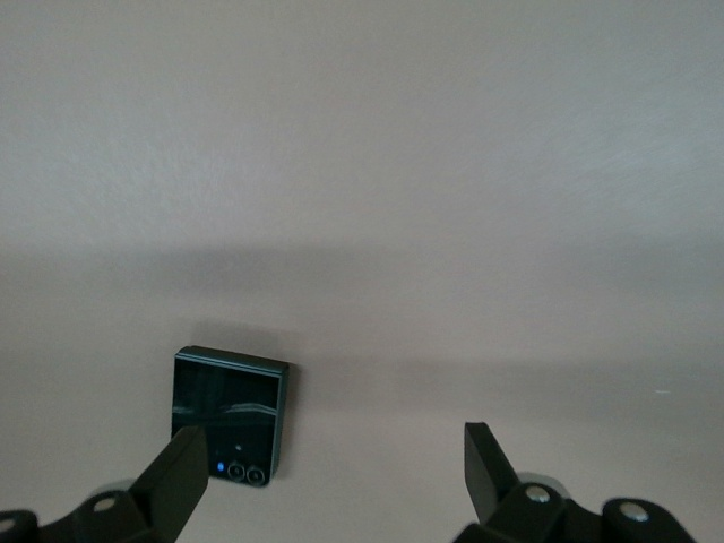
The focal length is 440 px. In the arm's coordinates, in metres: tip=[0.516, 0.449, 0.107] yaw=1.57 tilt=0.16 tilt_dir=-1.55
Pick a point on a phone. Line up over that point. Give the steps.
Phone: pixel (229, 412)
Spot straight below the gripper: (372, 349)
Error right in the image ≈ -0.087 m
Error up in the image ≈ -0.038 m
Image right, in the arm's axes = (cos(yaw), sin(yaw)) = (cos(1.57), sin(1.57)) = (0.001, 1.000)
Image up, in the arm's axes = (-sin(yaw), cos(yaw)) = (-1.000, 0.001)
Move = error right * image right + error up * image up = -0.087 * (0.001, 1.000) + (-0.038) * (-1.000, 0.001) = (0.038, -0.087) m
New position = tip + move = (0.516, 0.449) + (0.038, -0.087) = (0.554, 0.362) m
Distance to move = sqrt(0.038^2 + (-0.087)^2) = 0.095 m
Lined up already (within 0.02 m)? 0.095 >= 0.02, so no
